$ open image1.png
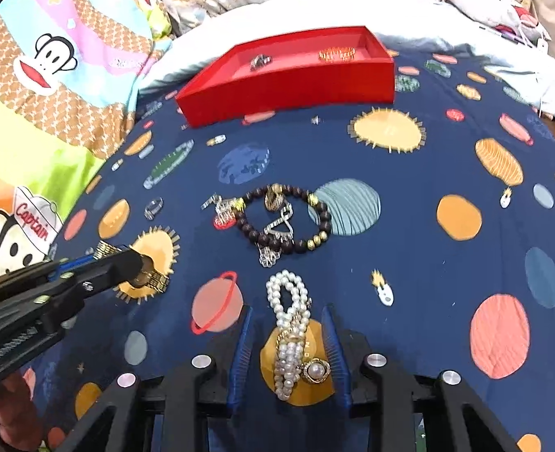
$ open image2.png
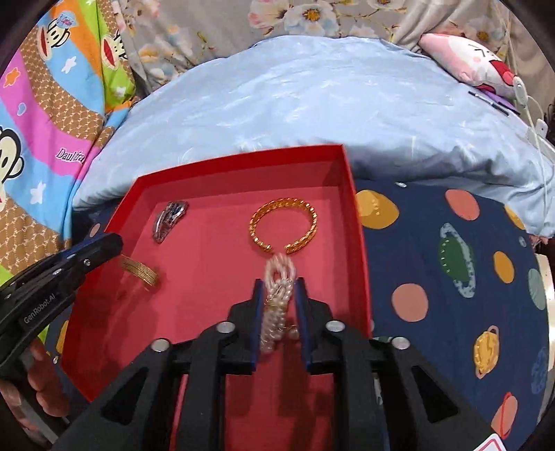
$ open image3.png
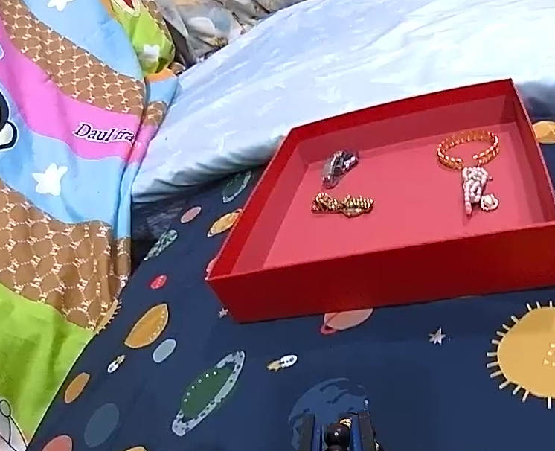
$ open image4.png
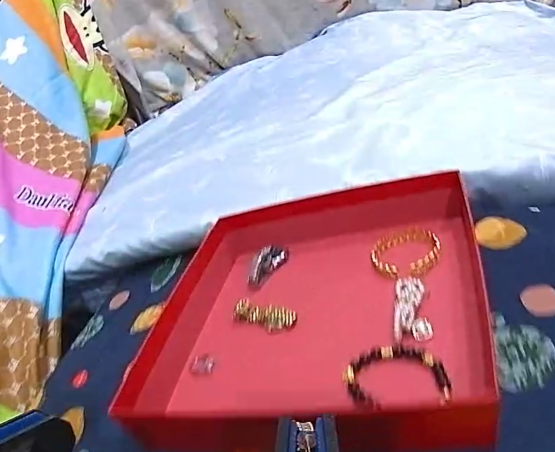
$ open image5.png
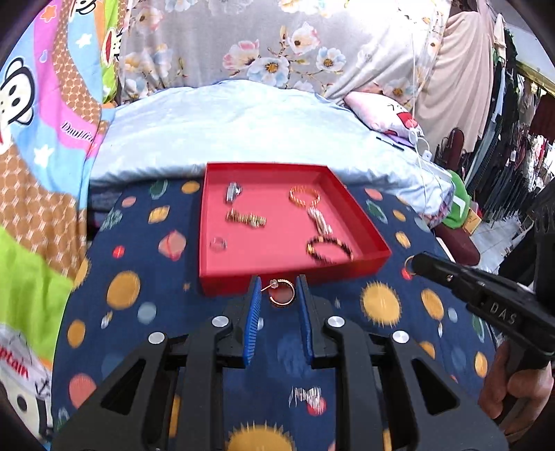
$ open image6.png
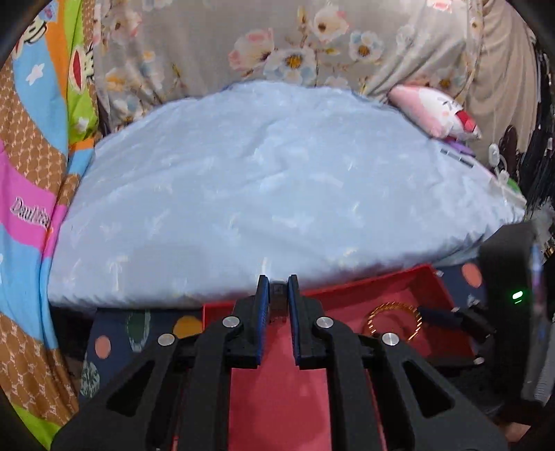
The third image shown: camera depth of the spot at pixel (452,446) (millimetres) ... 199
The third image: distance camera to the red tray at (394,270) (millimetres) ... 274
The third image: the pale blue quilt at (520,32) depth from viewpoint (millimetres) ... 533
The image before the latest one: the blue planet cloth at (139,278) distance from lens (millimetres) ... 225
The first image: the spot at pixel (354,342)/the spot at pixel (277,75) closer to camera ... spot at pixel (354,342)
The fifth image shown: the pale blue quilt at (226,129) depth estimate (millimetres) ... 527
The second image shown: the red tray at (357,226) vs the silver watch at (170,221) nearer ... red tray
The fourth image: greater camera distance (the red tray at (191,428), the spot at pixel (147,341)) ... spot at pixel (147,341)
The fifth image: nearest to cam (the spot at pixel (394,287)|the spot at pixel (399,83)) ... spot at pixel (394,287)
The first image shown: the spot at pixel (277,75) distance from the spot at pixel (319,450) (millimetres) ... 293
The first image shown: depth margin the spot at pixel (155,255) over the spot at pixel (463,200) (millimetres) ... 45
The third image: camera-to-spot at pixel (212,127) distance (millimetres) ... 664
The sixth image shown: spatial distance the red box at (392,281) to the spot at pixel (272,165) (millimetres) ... 261
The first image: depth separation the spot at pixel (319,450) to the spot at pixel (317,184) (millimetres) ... 98
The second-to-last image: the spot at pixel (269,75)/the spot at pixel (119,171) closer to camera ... spot at pixel (119,171)
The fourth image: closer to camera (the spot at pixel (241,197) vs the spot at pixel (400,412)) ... spot at pixel (400,412)
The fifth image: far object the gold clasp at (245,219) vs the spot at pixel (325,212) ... spot at pixel (325,212)
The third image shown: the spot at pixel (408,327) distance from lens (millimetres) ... 274
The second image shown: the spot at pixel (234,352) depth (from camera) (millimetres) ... 67
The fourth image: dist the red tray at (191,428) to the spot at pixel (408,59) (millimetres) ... 781
